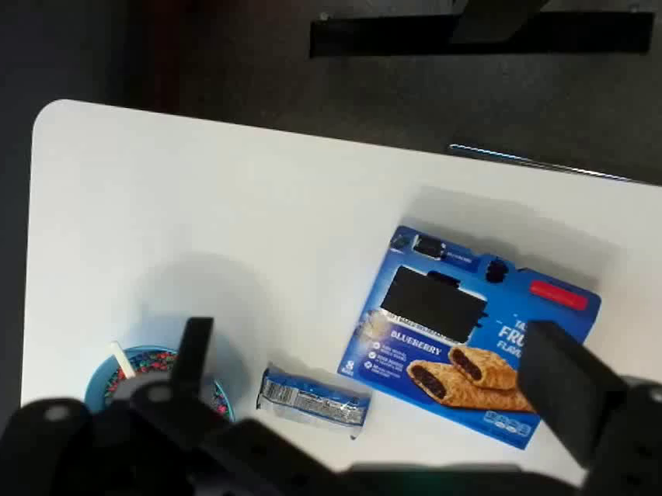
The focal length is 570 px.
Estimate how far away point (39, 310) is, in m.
0.70
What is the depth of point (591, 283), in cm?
55.0
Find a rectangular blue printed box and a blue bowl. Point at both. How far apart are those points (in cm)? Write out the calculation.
Rectangular blue printed box: at (452, 303), depth: about 54.3 cm
Blue bowl: at (103, 373), depth: about 63.1 cm
Difference across the image: about 36.5 cm
Depth difference = 63.1 - 54.3 = 8.8 cm
Total distance = sqrt(difference across the image^2 + depth difference^2) = sqrt(36.5^2 + 8.8^2) = 37.5 cm
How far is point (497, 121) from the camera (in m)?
1.23
